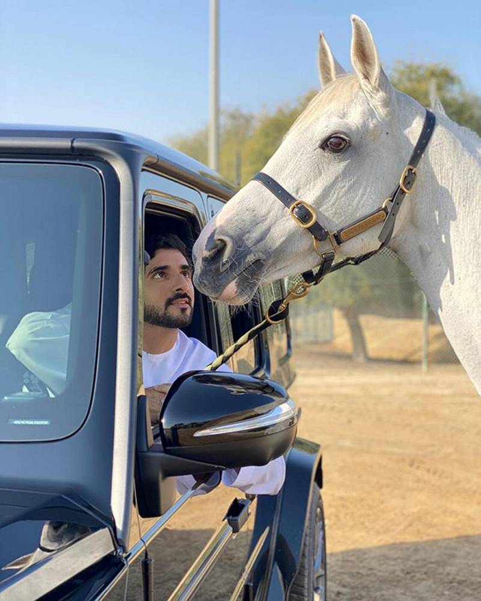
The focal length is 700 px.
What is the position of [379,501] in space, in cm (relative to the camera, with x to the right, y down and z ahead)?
(117, 170, 590)

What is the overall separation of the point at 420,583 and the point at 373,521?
1147mm

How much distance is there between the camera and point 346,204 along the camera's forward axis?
95.4 inches

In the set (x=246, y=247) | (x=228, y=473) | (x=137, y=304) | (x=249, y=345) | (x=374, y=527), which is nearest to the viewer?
(x=137, y=304)

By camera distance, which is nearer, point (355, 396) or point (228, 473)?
point (228, 473)

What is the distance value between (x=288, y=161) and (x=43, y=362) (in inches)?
46.7

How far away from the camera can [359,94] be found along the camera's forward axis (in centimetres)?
245

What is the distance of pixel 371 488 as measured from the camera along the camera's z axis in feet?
20.6

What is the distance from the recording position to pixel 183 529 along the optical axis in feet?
5.89

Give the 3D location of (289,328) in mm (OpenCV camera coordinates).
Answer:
(318, 182, 4527)

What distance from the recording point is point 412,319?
1548 centimetres

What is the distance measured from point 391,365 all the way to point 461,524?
9.45m

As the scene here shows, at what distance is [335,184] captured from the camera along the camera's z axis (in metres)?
2.41

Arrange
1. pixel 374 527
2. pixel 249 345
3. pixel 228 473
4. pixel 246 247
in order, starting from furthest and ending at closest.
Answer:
pixel 374 527 > pixel 249 345 > pixel 246 247 > pixel 228 473

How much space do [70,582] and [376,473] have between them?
586 centimetres

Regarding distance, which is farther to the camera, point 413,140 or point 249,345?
point 249,345

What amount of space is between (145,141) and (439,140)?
1.12 metres

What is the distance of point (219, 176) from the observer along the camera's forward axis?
3119mm

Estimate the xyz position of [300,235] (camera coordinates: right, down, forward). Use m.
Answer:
(0.21, -0.22, 2.39)

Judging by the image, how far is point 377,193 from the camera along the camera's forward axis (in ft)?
8.04

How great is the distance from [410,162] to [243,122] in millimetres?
15277

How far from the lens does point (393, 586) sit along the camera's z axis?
4207 millimetres

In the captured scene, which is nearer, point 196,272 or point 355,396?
point 196,272
